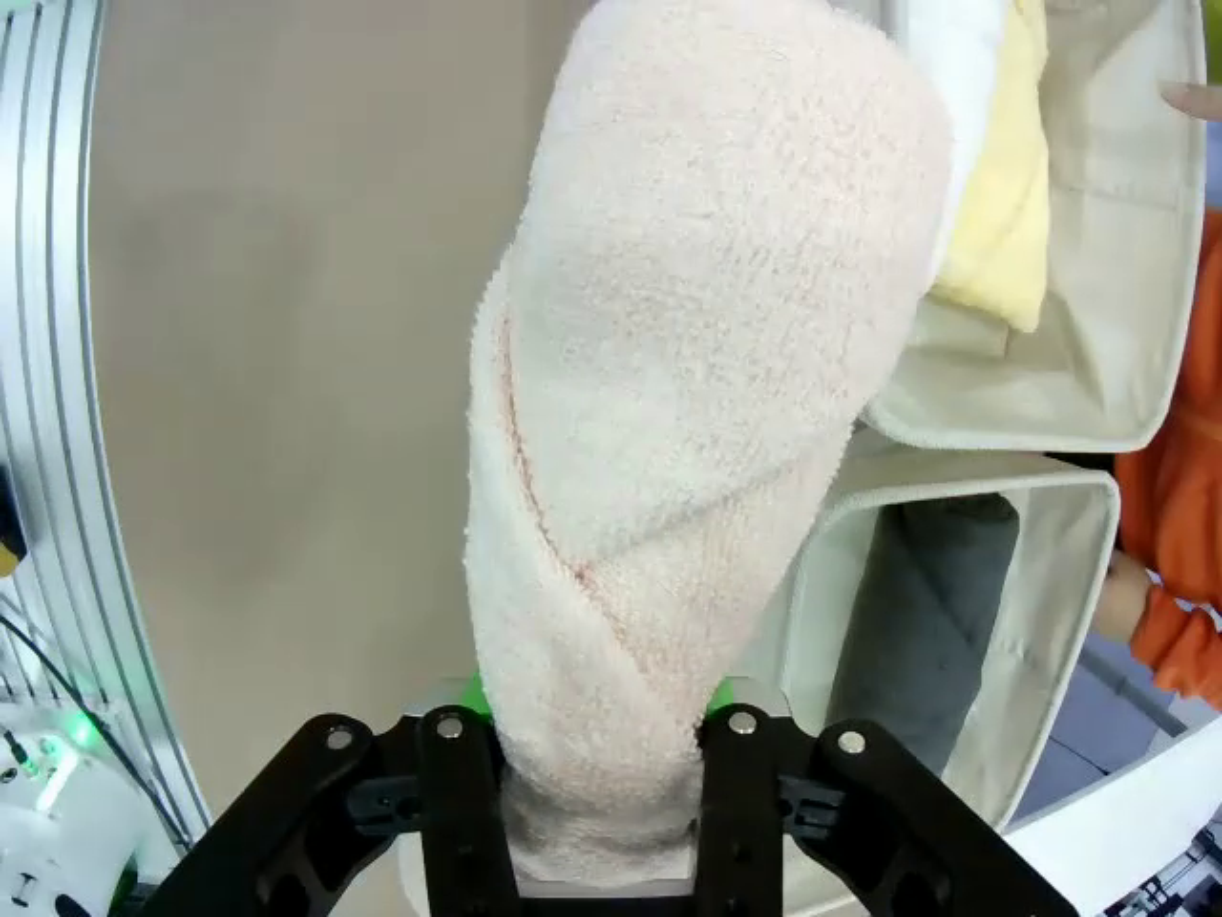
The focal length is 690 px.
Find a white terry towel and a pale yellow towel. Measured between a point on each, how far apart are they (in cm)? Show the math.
White terry towel: at (697, 306), depth ≈ 9.3 cm
Pale yellow towel: at (995, 268), depth ≈ 30.9 cm
Difference across the image ≈ 20.3 cm
Depth difference = 30.9 - 9.3 = 21.6 cm
Distance = √(difference across the image² + depth difference²) = √(20.3² + 21.6²) = 29.6 cm
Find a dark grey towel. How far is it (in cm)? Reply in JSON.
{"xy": [927, 602], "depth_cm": 36.6}
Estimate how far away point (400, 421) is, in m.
0.330
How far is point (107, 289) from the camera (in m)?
0.268
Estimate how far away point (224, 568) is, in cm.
32.9
